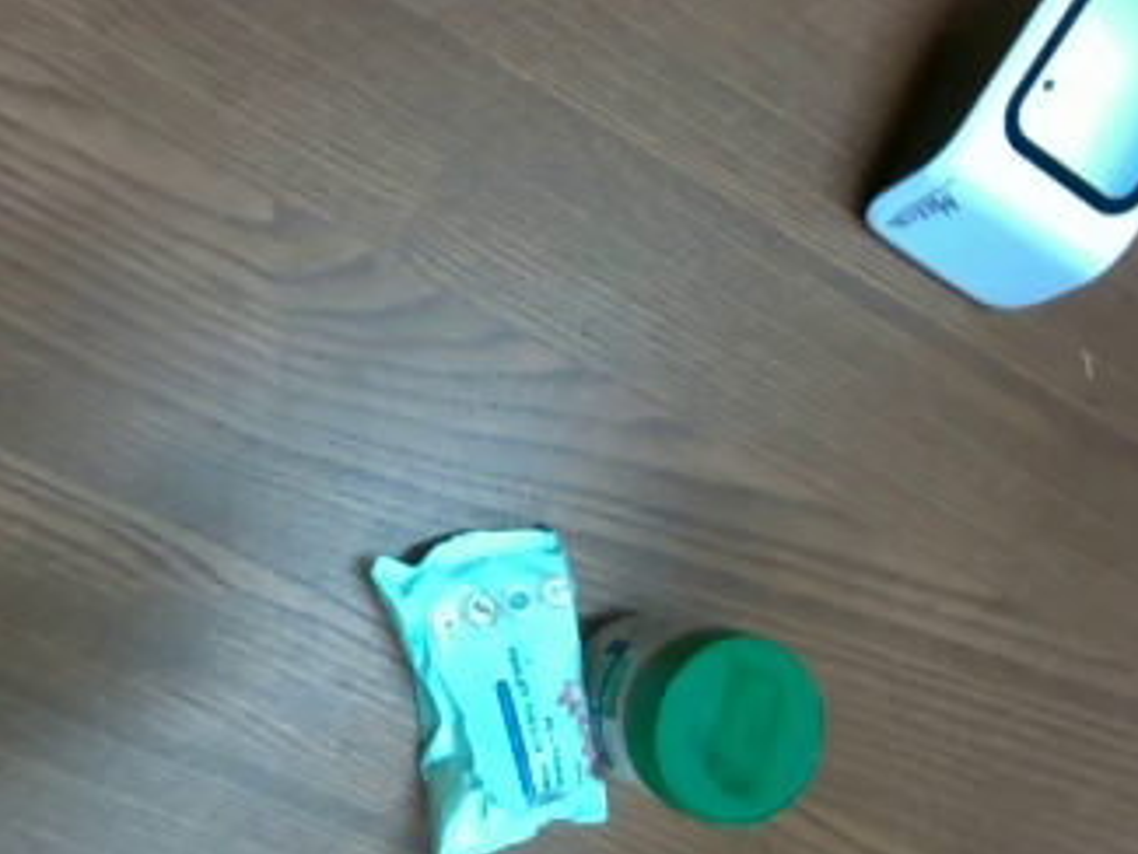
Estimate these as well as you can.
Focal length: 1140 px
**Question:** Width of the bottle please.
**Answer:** 0.081 m.

